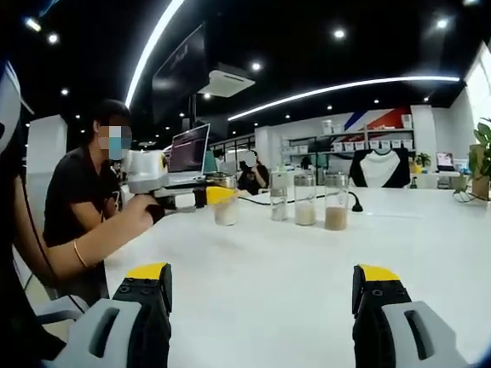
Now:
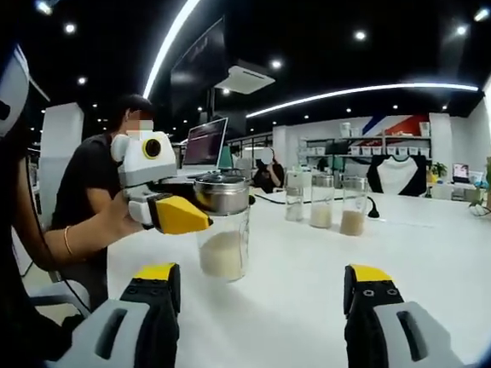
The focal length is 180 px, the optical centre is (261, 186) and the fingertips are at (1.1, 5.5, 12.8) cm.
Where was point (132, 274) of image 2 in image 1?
[125, 275]
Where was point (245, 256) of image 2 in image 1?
[234, 257]
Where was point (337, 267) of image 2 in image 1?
[325, 263]
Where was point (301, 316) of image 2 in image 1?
[293, 310]
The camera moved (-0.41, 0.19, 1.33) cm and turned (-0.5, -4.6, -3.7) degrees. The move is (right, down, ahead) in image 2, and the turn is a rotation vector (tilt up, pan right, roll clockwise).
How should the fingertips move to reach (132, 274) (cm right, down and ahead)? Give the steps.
Match in image 1: (125, 275)
Lens distortion: too large to triangulate
Depth by eye ≈ 18.1 cm
Right of the camera ≈ -18.0 cm
Down from the camera ≈ 12.4 cm
Offset = (right, down, depth) − fingertips = (-18.0, 12.4, 18.1) − (1.1, 5.5, 12.8) = (-19.1, 6.9, 5.3) cm
Would the fingertips close on that exact spot? no
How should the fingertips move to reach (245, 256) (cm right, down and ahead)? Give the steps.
Match in image 1: (234, 257)
Lens distortion: small
Without the rotation = (234, 257) rotated by (0.5, 4.6, 3.7) degrees = (244, 253)
Shift in y = 253 − 256 = -3 px, too small to triangulate
Depth by eye ≈ 14.0 cm
Right of the camera ≈ -1.3 cm
Down from the camera ≈ 5.8 cm
Offset = (right, down, depth) − fingertips = (-1.3, 5.8, 14.0) − (1.1, 5.5, 12.8) = (-2.4, 0.3, 1.2) cm
Would the fingertips close on that exact spot? maybe
